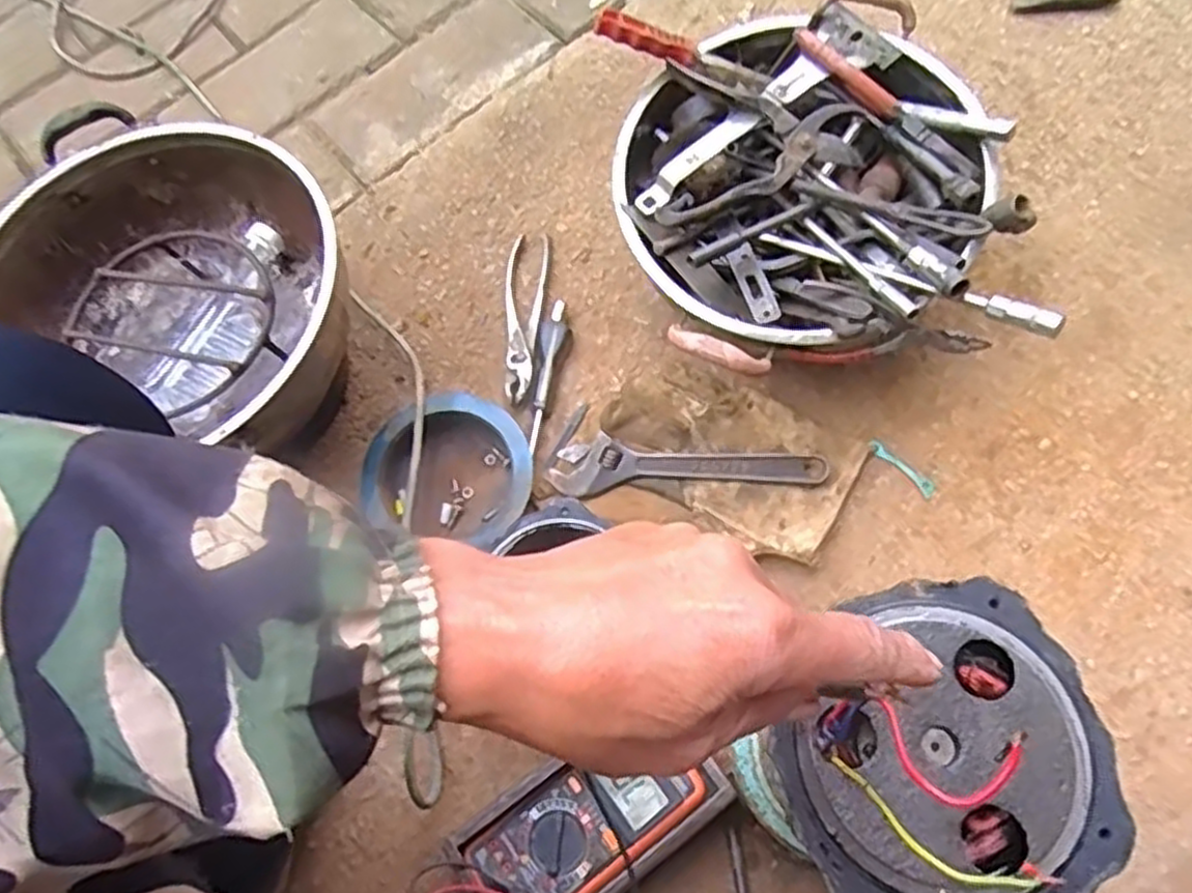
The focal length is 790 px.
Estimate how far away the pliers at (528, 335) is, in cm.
79.8
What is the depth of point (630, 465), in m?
0.706
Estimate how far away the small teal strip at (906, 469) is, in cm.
71.3
